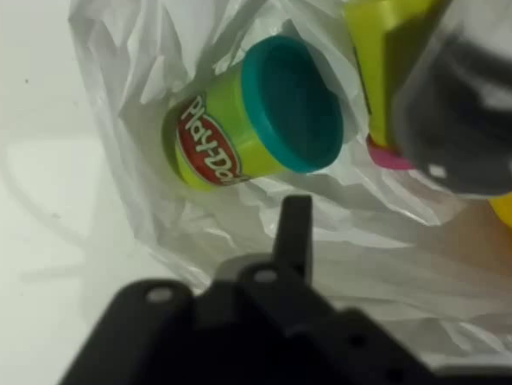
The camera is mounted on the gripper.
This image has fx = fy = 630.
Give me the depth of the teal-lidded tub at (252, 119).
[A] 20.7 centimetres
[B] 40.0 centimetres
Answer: A
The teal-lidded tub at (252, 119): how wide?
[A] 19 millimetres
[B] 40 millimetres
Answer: B
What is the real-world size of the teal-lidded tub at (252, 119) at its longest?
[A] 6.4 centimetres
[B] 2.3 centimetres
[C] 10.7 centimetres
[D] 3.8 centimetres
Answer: A
